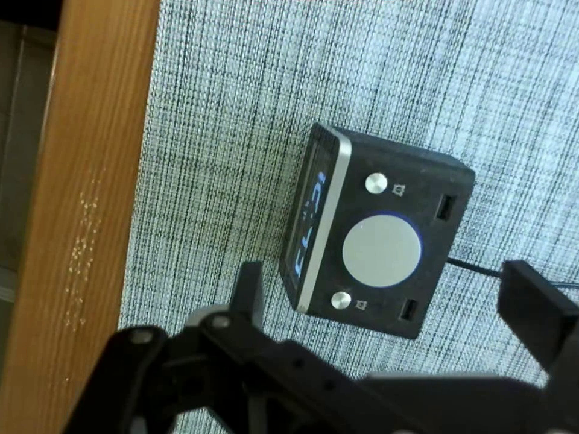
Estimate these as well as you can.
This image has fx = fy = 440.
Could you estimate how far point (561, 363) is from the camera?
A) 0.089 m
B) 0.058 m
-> A
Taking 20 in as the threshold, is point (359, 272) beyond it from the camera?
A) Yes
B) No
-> B
